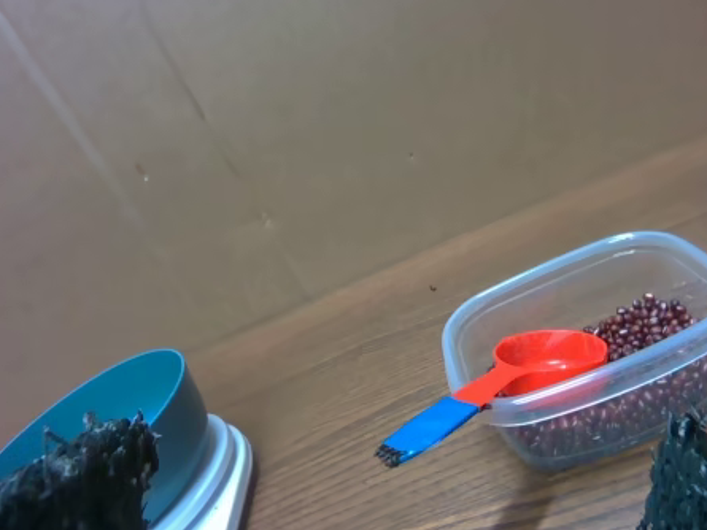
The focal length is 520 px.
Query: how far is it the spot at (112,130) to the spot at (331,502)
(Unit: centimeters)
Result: 46.9 cm
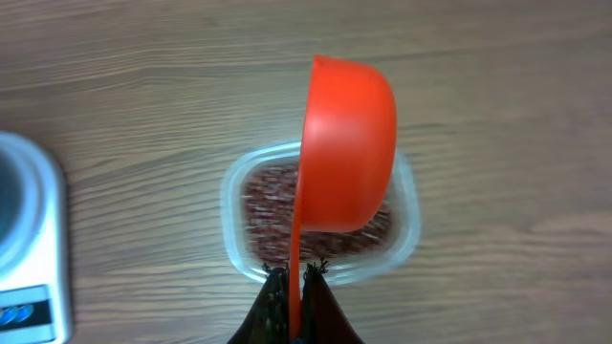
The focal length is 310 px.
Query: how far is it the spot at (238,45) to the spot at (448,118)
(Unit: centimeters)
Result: 24.8 cm
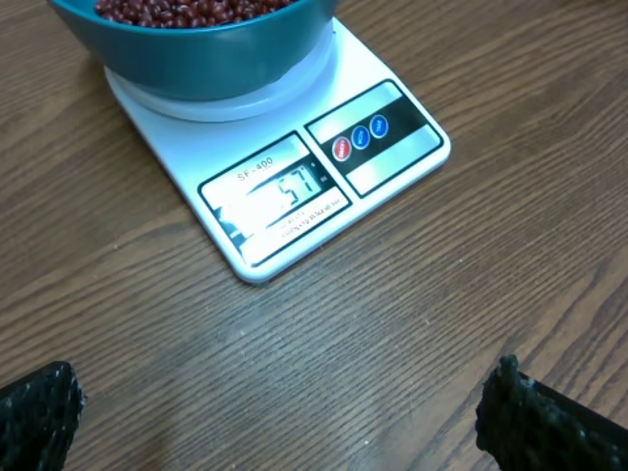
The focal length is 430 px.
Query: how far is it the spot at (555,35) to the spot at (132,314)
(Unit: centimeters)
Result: 35.6 cm
